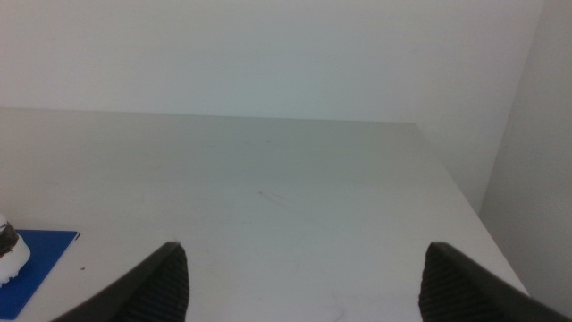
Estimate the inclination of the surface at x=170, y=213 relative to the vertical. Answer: 90 deg
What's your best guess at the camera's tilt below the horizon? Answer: 28 deg
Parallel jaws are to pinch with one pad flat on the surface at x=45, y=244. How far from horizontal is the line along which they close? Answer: 89 deg
